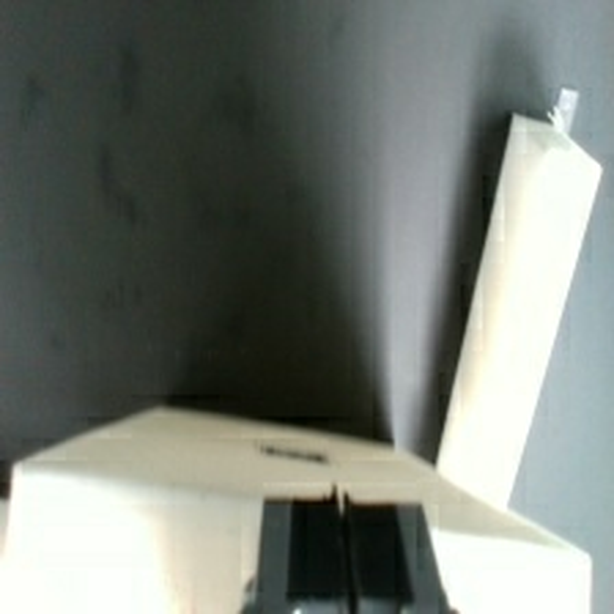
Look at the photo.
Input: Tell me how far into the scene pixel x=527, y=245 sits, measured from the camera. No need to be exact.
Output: 0.17m
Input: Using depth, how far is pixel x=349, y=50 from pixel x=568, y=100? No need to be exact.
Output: 0.09m
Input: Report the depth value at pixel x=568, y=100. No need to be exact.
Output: 0.18m
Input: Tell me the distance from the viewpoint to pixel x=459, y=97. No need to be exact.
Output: 0.18m
